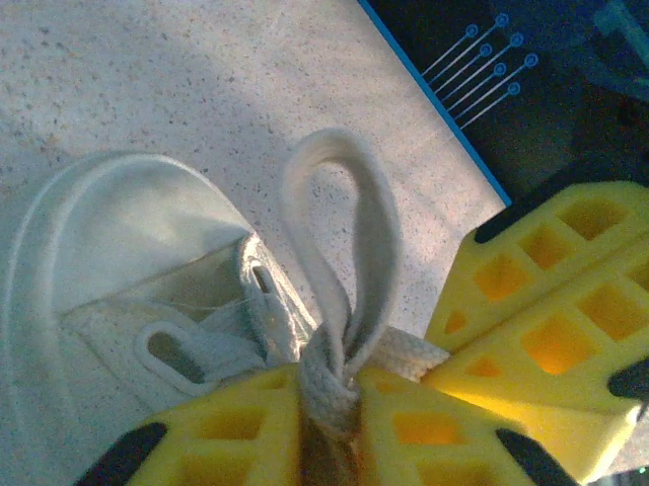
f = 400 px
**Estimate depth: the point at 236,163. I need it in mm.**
I'd estimate 230 mm.

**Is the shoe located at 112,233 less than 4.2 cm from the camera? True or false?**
false

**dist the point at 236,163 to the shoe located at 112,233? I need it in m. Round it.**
Straight line: 0.13 m.

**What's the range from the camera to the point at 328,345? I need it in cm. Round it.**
It's about 8 cm away.

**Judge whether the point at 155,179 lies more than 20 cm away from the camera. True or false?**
false

